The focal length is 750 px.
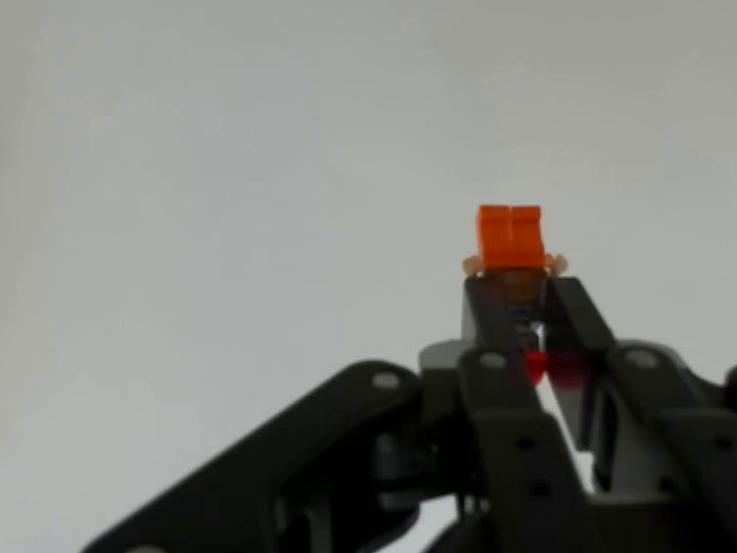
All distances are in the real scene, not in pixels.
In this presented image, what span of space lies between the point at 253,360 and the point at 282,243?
0.044 m

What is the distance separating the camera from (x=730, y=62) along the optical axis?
0.710ft

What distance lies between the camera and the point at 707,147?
223 millimetres

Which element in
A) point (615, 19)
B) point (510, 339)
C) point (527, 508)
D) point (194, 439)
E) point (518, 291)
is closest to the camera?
point (527, 508)

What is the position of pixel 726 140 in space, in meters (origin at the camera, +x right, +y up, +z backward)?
(0.107, 0.041, -0.222)

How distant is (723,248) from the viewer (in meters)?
0.229

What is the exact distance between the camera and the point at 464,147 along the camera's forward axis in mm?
235

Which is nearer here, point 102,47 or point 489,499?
point 489,499

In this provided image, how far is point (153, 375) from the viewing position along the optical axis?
0.273m

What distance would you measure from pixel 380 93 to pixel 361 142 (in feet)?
0.055

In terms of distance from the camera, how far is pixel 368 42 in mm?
233

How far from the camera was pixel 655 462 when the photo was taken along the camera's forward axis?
10.3 centimetres

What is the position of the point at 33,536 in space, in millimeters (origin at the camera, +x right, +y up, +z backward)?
(-128, -99, -297)

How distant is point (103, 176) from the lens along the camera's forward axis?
259mm

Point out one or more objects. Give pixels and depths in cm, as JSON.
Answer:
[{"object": "pale-grey table", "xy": [189, 177], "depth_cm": 25.3}]

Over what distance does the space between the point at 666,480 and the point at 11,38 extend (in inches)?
9.62

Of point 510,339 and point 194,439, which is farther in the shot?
point 194,439

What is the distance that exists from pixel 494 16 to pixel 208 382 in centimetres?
15.7
